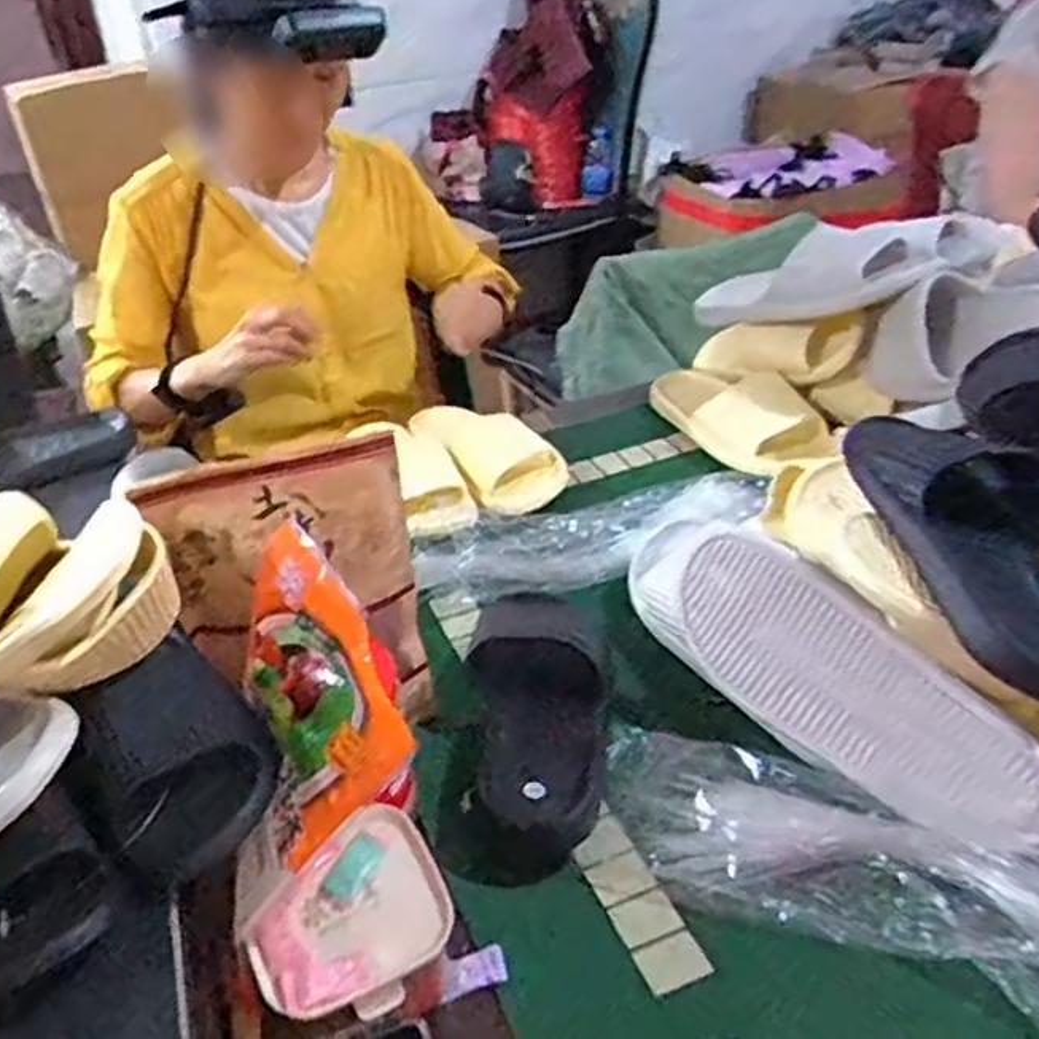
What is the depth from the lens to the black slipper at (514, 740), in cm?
71.1
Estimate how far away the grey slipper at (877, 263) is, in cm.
100.6
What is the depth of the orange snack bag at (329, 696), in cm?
54.8
